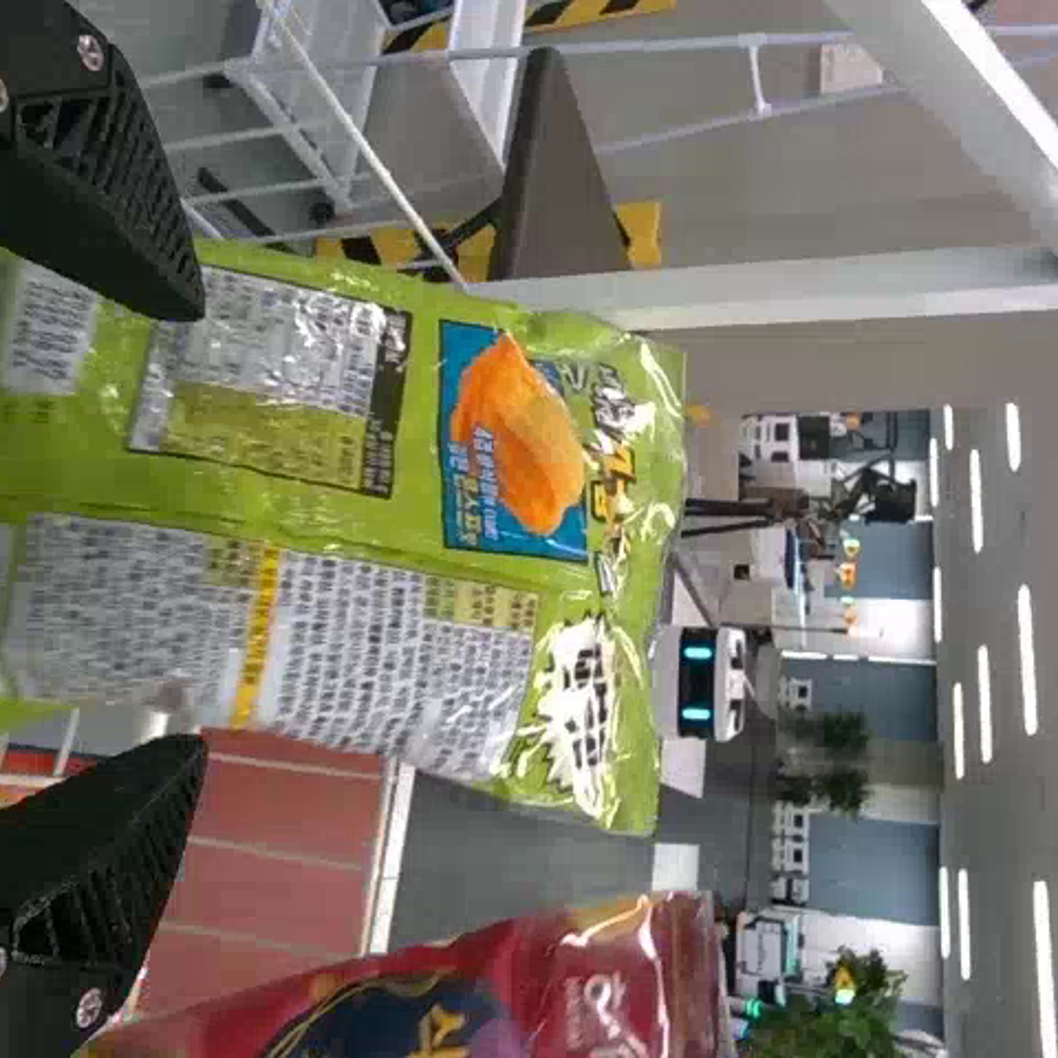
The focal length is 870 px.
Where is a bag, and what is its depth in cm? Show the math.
Position in the image: (364, 508)
Opposite edges: (245, 725), (282, 255)
Span in pixels = √((282 − 245)² + (725 − 255)²) = 471 px
Real span ≈ 12.8 cm
Depth = focal length × real span / span in pixels = 870 × 12.8 / 471 = 23.6 cm
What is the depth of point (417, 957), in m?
0.22
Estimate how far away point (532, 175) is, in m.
1.23
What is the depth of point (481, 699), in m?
0.24
